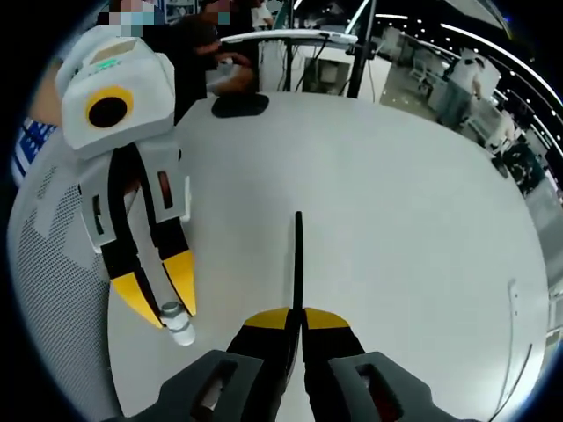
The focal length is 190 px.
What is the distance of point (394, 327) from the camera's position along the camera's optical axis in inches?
4.87

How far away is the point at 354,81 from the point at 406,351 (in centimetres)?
59.1

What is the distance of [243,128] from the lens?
0.814ft

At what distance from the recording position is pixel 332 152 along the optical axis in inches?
8.97

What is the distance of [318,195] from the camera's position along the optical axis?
190 millimetres

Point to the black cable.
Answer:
(298, 255)

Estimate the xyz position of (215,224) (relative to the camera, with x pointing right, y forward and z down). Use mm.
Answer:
(-70, 167, 6)

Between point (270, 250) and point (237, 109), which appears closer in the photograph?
point (270, 250)

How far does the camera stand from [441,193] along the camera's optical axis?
8.22 inches

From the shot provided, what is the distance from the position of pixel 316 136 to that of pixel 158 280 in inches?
10.23

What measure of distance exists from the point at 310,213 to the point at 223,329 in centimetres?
13.0

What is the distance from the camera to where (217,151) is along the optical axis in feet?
0.724

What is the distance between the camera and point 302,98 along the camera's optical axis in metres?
0.314

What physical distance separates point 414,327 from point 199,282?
199 millimetres

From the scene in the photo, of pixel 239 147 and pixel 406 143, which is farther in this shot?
pixel 406 143

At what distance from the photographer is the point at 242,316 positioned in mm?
127

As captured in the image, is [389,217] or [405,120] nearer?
[389,217]

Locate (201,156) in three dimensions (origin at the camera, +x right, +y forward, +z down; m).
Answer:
(-0.115, 0.215, -0.081)
